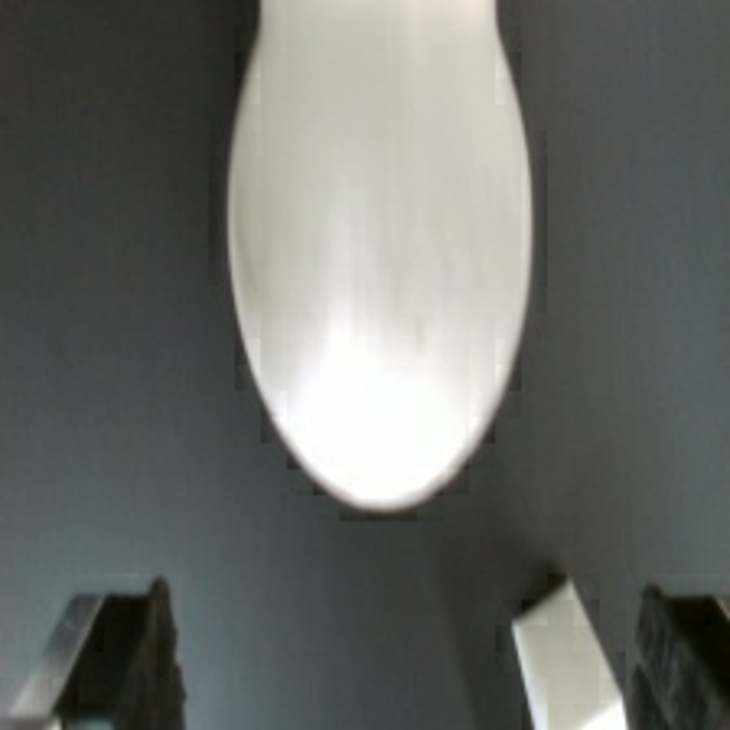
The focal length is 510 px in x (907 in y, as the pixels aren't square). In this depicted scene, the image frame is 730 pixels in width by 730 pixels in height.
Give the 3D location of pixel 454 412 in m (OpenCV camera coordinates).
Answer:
(0.015, 0.005, 0.092)

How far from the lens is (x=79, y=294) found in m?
0.134

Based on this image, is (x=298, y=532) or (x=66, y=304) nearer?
(x=66, y=304)

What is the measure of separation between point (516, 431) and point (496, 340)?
0.227 feet

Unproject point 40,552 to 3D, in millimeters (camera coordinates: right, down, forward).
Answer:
(-93, 31, 146)

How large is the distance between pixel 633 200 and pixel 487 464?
0.060 m

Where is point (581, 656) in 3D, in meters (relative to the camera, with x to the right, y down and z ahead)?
(0.060, 0.048, 0.148)

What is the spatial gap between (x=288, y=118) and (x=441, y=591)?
0.110 m

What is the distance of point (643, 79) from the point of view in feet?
0.462

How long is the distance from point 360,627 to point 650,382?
10.0 centimetres

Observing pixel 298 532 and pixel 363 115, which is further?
pixel 298 532

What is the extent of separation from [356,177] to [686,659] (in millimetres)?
62

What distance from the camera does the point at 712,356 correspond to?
0.160 metres

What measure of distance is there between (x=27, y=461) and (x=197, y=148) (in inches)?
2.68

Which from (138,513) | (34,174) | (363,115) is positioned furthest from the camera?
(138,513)

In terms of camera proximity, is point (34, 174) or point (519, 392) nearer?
point (34, 174)

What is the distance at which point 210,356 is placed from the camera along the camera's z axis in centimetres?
14.1

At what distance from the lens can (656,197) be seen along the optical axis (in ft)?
0.484

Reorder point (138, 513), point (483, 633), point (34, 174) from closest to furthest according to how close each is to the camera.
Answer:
1. point (34, 174)
2. point (138, 513)
3. point (483, 633)

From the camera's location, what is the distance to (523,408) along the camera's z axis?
0.156 meters

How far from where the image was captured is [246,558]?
154mm

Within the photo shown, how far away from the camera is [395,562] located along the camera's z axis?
16.1cm

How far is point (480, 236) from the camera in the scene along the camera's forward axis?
0.283ft
